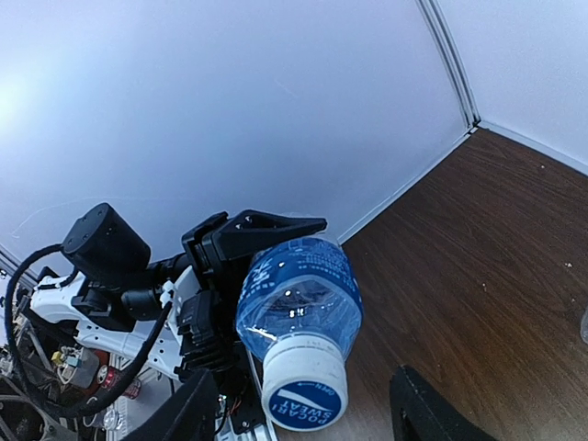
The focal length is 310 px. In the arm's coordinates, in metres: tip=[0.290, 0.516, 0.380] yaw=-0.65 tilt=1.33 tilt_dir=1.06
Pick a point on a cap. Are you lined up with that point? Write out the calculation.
Cap: pixel (305, 377)
Where the gripper would land if lowered straight down: (303, 385)
Offset right in the picture ≈ 0.004 m
Offset up in the picture ≈ -0.001 m
Picture right, in the arm's axes = (cos(yaw), sin(yaw)) = (cos(-0.65), sin(-0.65)) = (0.796, -0.605)
Picture up, in the arm's axes = (-sin(yaw), cos(yaw)) = (0.605, 0.796)
Move = offset right · picture right + offset up · picture up = 0.004 · (0.796, -0.605) + (-0.001) · (0.605, 0.796) = (0.003, -0.003) m
Goal = tip + move = (0.290, 0.516) + (0.003, -0.003) = (0.293, 0.513) m
Length of the move = √(0.003² + (-0.003)²) = 0.004 m
Lined up (within 0.02 m)? 0.004 < 0.02, so yes
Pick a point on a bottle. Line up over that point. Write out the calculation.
Bottle: pixel (299, 310)
Where the gripper would land if lowered straight down: (303, 385)
Offset right in the picture ≈ -0.006 m
Offset up in the picture ≈ 0.036 m
Picture right, in the arm's axes = (cos(yaw), sin(yaw)) = (cos(-0.65), sin(-0.65)) = (0.796, -0.605)
Picture up, in the arm's axes = (-sin(yaw), cos(yaw)) = (0.605, 0.796)
Move = offset right · picture right + offset up · picture up = -0.006 · (0.796, -0.605) + 0.036 · (0.605, 0.796) = (0.017, 0.032) m
Goal = tip + move = (0.290, 0.516) + (0.017, 0.032) = (0.307, 0.548) m
Length of the move = √(0.017² + 0.032²) = 0.036 m
Lined up to begin with (within 0.02 m)? 0.036 ≥ 0.02, so no
